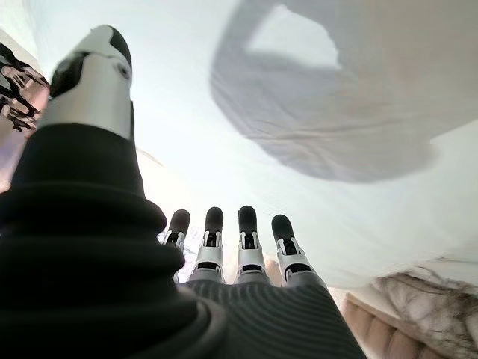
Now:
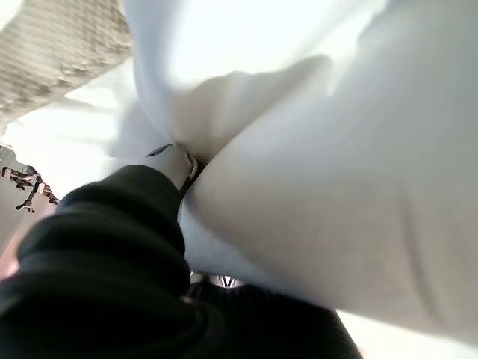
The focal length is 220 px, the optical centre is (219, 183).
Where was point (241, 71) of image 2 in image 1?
out of view
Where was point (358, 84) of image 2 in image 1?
out of view
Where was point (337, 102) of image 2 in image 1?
out of view
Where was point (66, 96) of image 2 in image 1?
out of view
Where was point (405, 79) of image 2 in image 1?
out of view
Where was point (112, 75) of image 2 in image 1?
out of view
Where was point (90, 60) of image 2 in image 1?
out of view
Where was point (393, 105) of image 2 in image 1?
out of view
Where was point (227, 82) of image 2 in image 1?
out of view
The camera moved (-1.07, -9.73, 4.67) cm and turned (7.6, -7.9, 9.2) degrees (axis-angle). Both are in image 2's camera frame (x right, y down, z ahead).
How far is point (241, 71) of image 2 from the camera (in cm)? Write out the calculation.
Same point in image 1: out of view, so can't triangulate
Depth ~ 11.8 cm
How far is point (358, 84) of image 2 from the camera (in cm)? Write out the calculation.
Same point in image 1: out of view, so can't triangulate
Depth ~ 10.4 cm
